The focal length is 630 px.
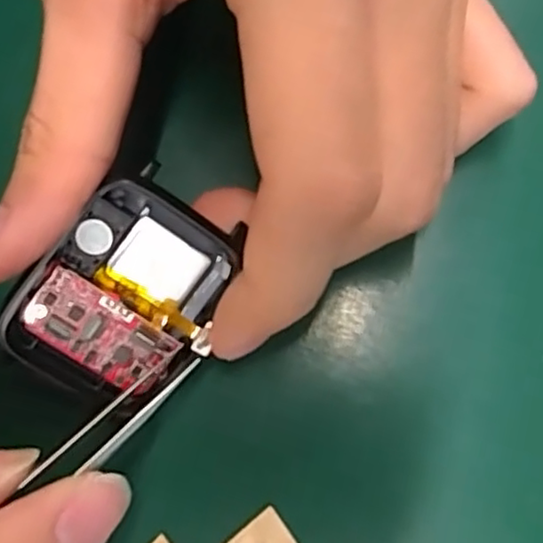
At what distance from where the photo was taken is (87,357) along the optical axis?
13.4cm

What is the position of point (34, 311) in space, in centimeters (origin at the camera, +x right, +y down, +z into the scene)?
(-4.7, 0.7, 13.0)

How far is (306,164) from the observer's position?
0.09 meters

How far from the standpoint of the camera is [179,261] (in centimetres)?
13.1

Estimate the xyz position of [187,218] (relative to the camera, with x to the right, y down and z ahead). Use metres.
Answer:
(-0.017, -0.012, 0.128)

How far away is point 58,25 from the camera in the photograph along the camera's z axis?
0.11 meters

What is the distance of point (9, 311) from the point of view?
12.6 centimetres

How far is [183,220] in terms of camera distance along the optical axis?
0.13 m

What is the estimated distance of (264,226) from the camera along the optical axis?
0.331ft

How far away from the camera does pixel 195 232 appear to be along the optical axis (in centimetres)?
12.9

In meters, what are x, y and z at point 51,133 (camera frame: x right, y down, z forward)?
(-0.040, -0.026, 0.114)

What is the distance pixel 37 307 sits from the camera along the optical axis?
0.13 meters
